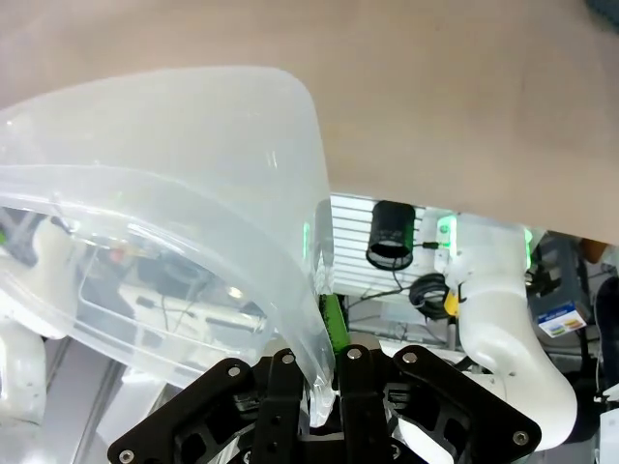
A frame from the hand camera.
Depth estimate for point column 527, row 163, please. 32.1 cm
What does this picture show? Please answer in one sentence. A black gripper is holding the edge of a clear plastic tub beside a light brown surface, with white robotic equipment in the background.
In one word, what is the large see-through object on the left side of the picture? Tub
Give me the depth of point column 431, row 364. 9.9 cm
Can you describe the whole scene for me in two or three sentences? A black mechanical gripper at the bottom of the view grasps the rim of a translucent plastic tub, which fills much of the left side. A plain, light brown surface stretches across the top. Beyond it are a white robot arm with glowing green lights, a black cylindrical object, some cables and other equipment.
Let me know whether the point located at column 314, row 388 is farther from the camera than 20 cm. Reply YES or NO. NO
